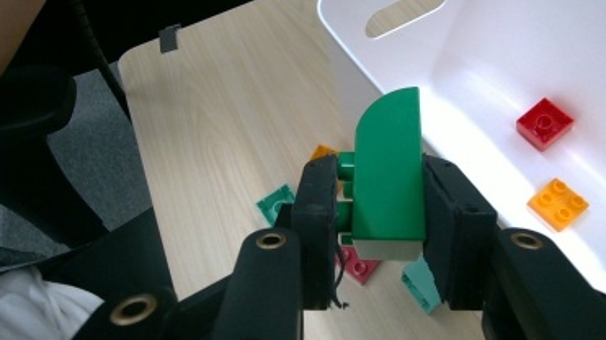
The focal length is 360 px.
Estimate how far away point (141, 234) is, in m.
0.39
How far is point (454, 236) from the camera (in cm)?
7.3
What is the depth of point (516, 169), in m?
0.31
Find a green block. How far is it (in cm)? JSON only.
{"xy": [387, 224], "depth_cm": 9.1}
